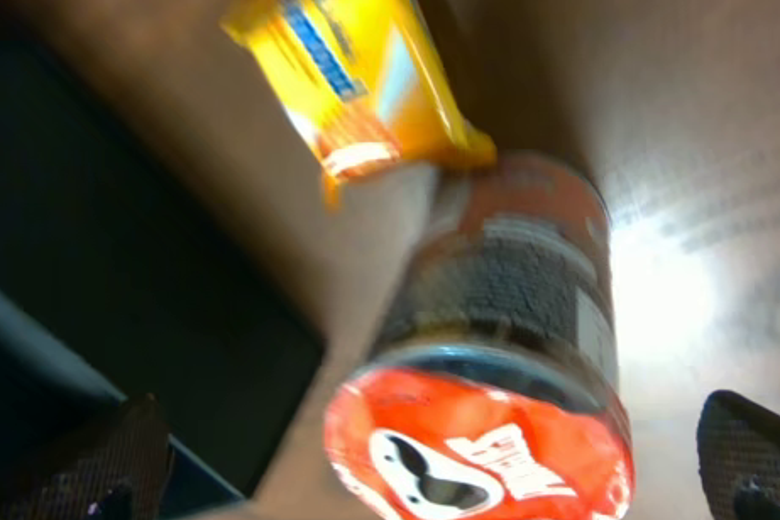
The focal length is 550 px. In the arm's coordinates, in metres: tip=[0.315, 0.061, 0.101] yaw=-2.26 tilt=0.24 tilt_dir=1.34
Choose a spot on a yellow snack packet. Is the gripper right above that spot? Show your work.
Yellow snack packet: at (325, 17)
Going straight down, the gripper lands at: (445, 360)
Offset right in the image ~ -0.049 m
Offset up in the image ~ 0.052 m
Image right, in the arm's axes = (cos(yaw), sin(yaw)) = (cos(-2.26), sin(-2.26)) = (-0.636, -0.772)
Image up, in the arm's axes = (-sin(yaw), cos(yaw)) = (0.772, -0.636)
Move = offset right * image right + offset up * image up = -0.049 * (-0.636, -0.772) + 0.052 * (0.772, -0.636) = (0.071, 0.005) m
Goal = tip + move = (0.315, 0.061) + (0.071, 0.005) = (0.386, 0.066) m
Length of the move = sqrt(0.071**2 + 0.005**2) = 0.071 m
Lined up (within 0.02 m)? 0.071 >= 0.02, so no
